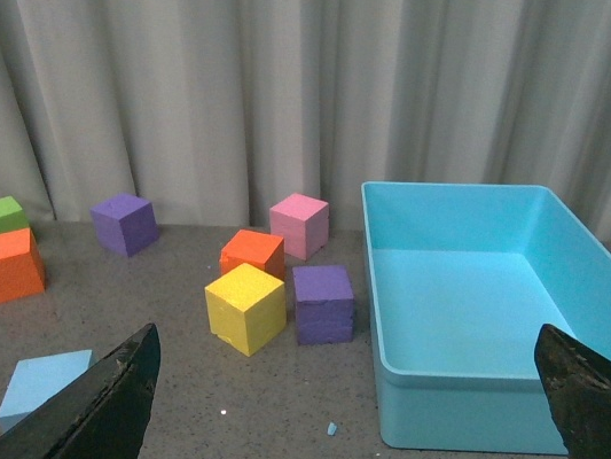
sideways offset the light sky-blue foam cube at (39, 378) vs gripper
Answer: 22.4 cm to the left
Looking through the wrist camera, do I go up or down to face the light sky-blue foam cube at (39, 378) head-on?
Answer: down
From the tips of the fingers, how far forward along the approach axis is the light sky-blue foam cube at (39, 378)?
Answer: 18.7 cm
